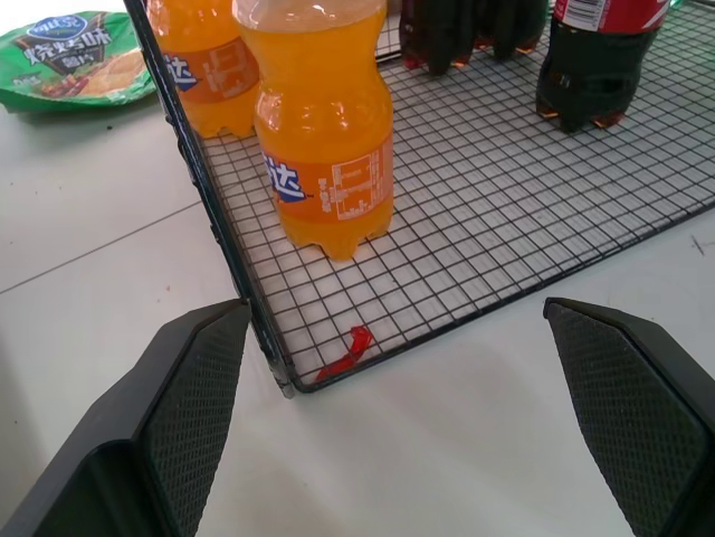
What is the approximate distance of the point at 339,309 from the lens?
0.713 ft

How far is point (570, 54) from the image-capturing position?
0.260m

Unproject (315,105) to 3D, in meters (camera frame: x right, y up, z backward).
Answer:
(-0.016, 0.064, -0.173)

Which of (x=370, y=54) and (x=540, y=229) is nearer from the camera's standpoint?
(x=370, y=54)

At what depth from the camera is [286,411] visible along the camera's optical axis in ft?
0.602

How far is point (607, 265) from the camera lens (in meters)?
0.217

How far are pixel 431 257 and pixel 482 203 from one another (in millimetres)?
52

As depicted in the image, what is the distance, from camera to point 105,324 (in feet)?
0.727

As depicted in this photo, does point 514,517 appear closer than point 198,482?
No

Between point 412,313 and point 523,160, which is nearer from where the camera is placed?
point 412,313

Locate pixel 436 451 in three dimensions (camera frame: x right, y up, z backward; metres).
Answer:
(0.030, -0.068, -0.167)

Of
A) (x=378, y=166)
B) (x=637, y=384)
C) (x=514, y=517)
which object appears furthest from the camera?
(x=378, y=166)

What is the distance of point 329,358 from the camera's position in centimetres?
19.9

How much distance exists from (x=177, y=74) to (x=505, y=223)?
225mm

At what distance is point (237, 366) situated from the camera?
9.5 cm

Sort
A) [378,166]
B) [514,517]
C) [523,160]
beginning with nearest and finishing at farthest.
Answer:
[514,517]
[378,166]
[523,160]

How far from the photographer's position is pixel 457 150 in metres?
0.291

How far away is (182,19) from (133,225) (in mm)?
124

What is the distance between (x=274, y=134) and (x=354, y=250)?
0.076 meters

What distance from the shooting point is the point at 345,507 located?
0.156 metres

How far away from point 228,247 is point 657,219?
22.6cm

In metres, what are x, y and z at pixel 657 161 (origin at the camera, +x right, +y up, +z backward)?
(0.183, 0.066, -0.267)

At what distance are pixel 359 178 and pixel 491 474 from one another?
129mm
